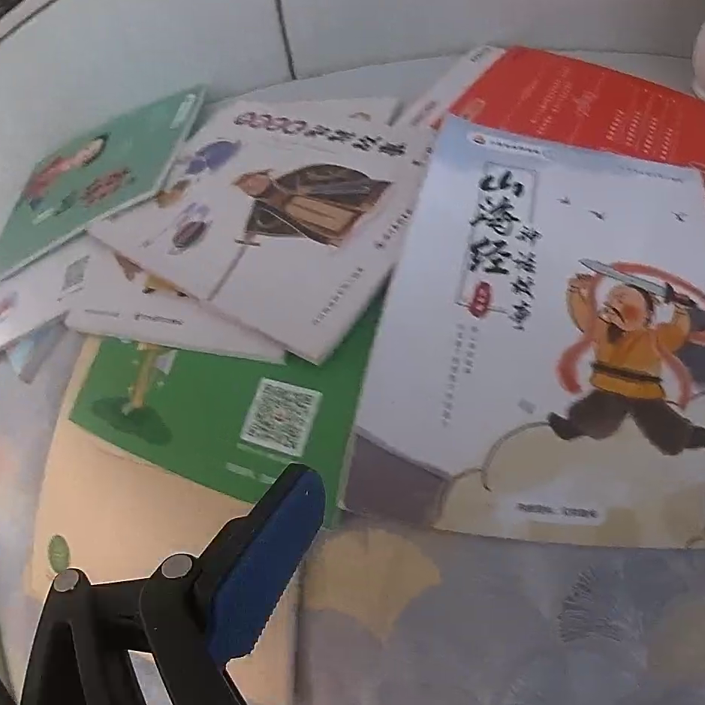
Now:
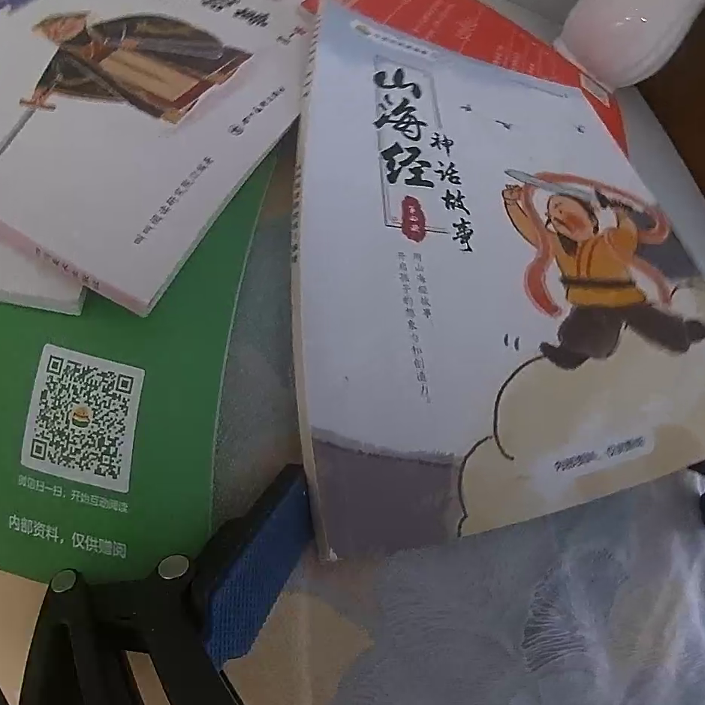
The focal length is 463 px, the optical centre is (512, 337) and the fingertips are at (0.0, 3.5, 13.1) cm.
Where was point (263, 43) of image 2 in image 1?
[400, 169]
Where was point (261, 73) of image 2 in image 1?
[398, 196]
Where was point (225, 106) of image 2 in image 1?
[372, 228]
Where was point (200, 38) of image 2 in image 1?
[353, 177]
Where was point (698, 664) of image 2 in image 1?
out of view
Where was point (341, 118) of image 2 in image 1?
[442, 219]
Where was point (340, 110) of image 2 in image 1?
[442, 213]
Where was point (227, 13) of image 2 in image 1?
[373, 150]
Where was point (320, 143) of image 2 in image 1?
[417, 241]
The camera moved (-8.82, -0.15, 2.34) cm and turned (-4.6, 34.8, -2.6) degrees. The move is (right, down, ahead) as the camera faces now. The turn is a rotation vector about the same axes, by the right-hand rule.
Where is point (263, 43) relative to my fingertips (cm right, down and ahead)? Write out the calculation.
Same point in image 1: (400, 169)
Lens distortion: too large to triangulate
Estimated depth: about 13.7 cm
Right of the camera: about -9.9 cm
Down from the camera: about -11.7 cm
From the fingertips = (right, down, depth) - fingertips = (-9.9, -11.7, 13.7) - (0.0, 3.5, 13.1) = (-9.9, -15.2, 0.6) cm
Would the fingertips close on that exact spot? no
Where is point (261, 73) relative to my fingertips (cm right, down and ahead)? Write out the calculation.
Same point in image 1: (398, 196)
Lens distortion: too large to triangulate
Estimated depth: about 13.1 cm
Right of the camera: about -9.2 cm
Down from the camera: about -9.7 cm
From the fingertips = (right, down, depth) - fingertips = (-9.2, -9.7, 13.1) - (0.0, 3.5, 13.1) = (-9.2, -13.2, 0.0) cm
Would the fingertips close on that exact spot? no
